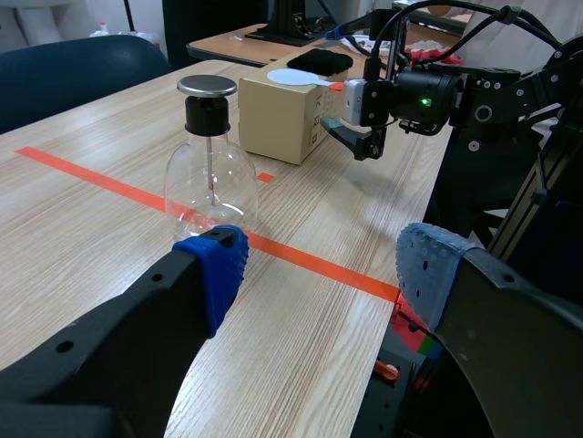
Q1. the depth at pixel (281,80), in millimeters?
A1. 467 mm.

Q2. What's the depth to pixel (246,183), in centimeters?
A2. 35.2 cm.

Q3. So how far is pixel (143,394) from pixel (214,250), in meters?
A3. 0.044 m.

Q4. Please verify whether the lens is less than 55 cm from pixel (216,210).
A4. Yes.

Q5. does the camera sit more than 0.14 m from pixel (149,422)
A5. No.

